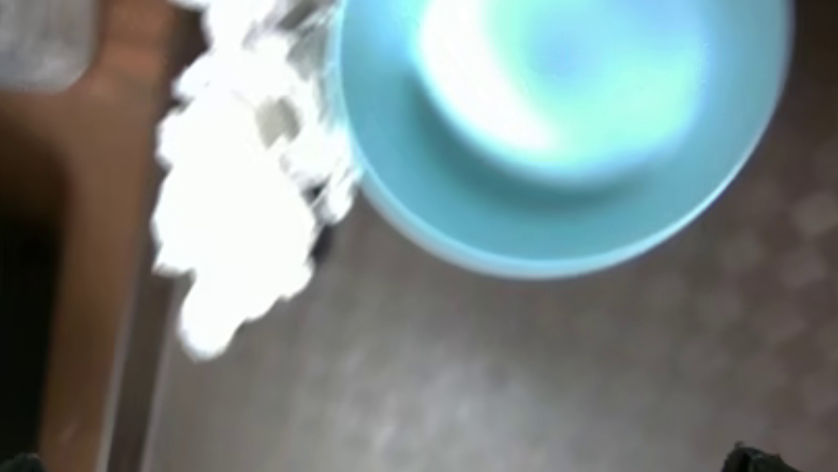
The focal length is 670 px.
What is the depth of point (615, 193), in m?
0.213
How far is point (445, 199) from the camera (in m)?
0.215
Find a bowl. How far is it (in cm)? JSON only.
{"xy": [565, 85], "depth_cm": 22.1}
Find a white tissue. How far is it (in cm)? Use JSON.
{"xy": [236, 208], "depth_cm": 24.2}
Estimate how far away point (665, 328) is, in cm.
22.3
